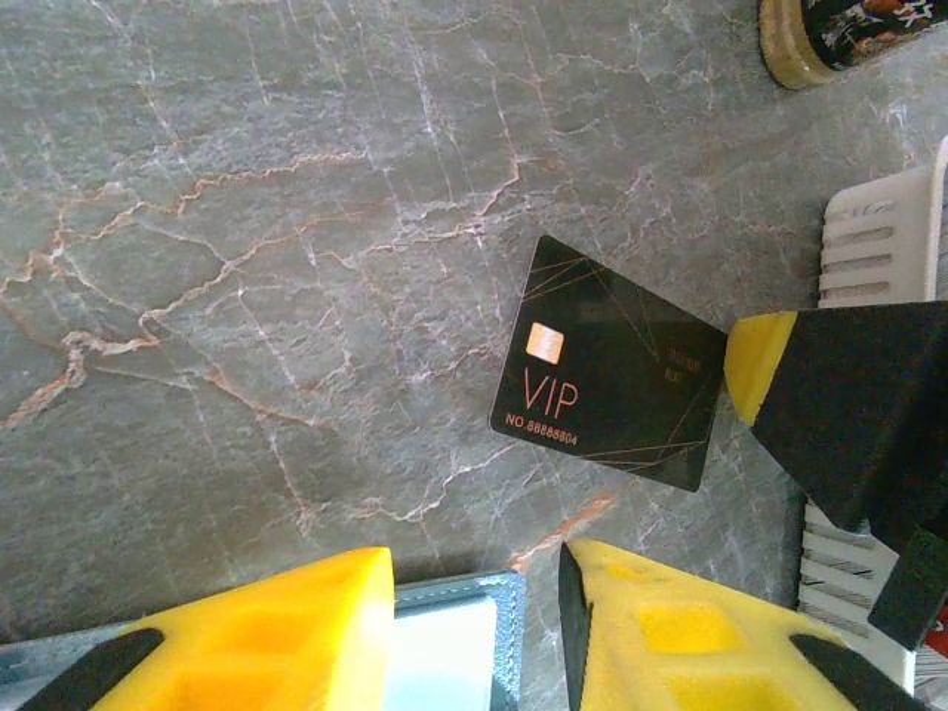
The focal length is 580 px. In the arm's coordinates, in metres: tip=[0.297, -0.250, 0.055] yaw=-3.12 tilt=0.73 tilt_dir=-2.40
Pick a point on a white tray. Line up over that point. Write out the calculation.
White tray: at (888, 239)
Where the gripper would land: (367, 515)
Gap right in the picture ≈ 0.177 m
Gap up in the picture ≈ 0.072 m
Picture right, in the arm's axes = (cos(yaw), sin(yaw)) = (cos(-3.12), sin(-3.12)) = (-1.000, -0.022)
Picture up, in the arm's axes = (-sin(yaw), cos(yaw)) = (0.022, -1.000)
Move = gap right × picture right + gap up × picture up = 0.177 × (-1.000, -0.022) + 0.072 × (0.022, -1.000) = (-0.175, -0.076) m
New position = tip + move = (0.297, -0.250) + (-0.175, -0.076) = (0.122, -0.326) m
Length of the move = √((-0.175)² + (-0.076)²) = 0.191 m
Lined up before moving (within 0.02 m)? 0.191 ≥ 0.02, so no
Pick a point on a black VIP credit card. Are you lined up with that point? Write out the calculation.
Black VIP credit card: at (613, 365)
Where the gripper would land: (367, 515)
Gap right in the picture ≈ 0.075 m
Gap up in the picture ≈ 0.031 m
Picture right, in the arm's axes = (cos(yaw), sin(yaw)) = (cos(-3.12), sin(-3.12)) = (-1.000, -0.022)
Picture up, in the arm's axes = (-sin(yaw), cos(yaw)) = (0.022, -1.000)
Move = gap right × picture right + gap up × picture up = 0.075 × (-1.000, -0.022) + 0.031 × (0.022, -1.000) = (-0.074, -0.033) m
New position = tip + move = (0.297, -0.250) + (-0.074, -0.033) = (0.223, -0.283) m
Length of the move = √((-0.074)² + (-0.033)²) = 0.081 m
Lined up (within 0.02 m)? 0.081 ≥ 0.02, so no
